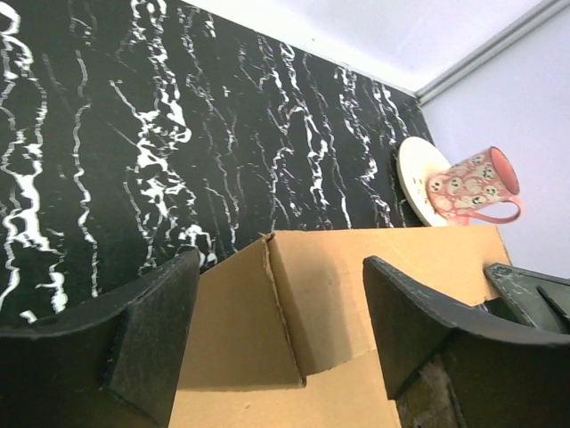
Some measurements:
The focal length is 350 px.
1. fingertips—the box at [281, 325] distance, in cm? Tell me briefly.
3 cm away.
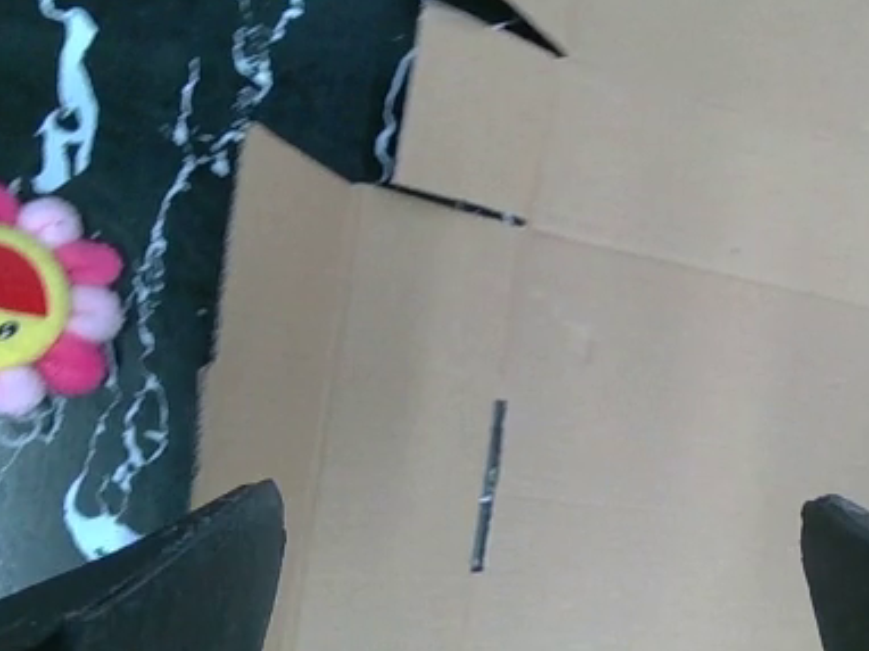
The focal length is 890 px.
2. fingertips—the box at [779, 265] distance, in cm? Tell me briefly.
23 cm away.
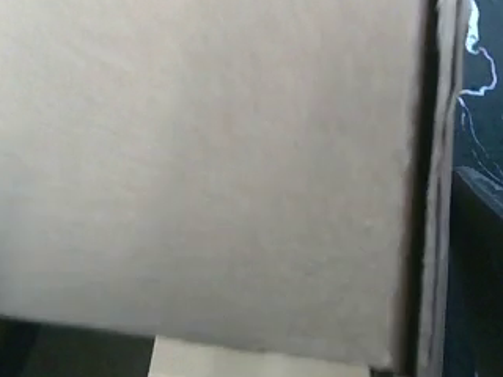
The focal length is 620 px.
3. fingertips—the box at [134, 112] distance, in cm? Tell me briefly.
8 cm away.
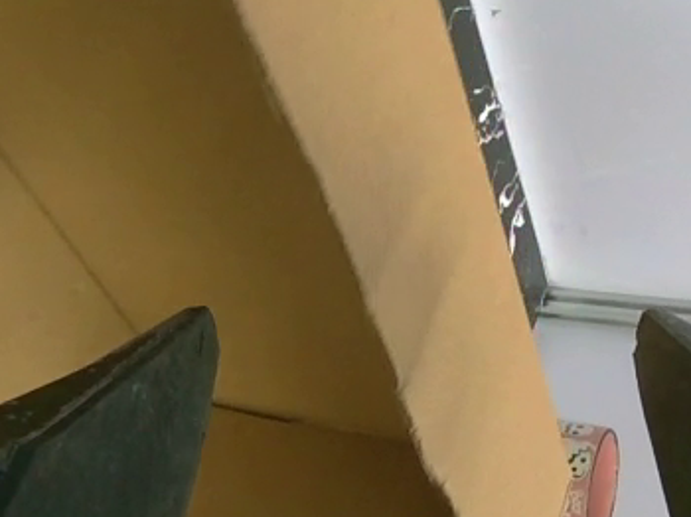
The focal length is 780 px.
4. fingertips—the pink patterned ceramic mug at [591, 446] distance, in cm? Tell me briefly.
42 cm away.
